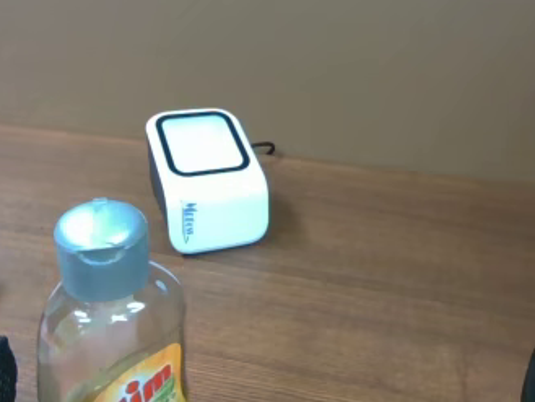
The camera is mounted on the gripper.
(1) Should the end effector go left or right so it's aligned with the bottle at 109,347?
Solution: left
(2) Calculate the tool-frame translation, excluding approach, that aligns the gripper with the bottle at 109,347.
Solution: left: 0.057 metres and down: 0.062 metres
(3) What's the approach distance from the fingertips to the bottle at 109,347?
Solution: 0.073 metres
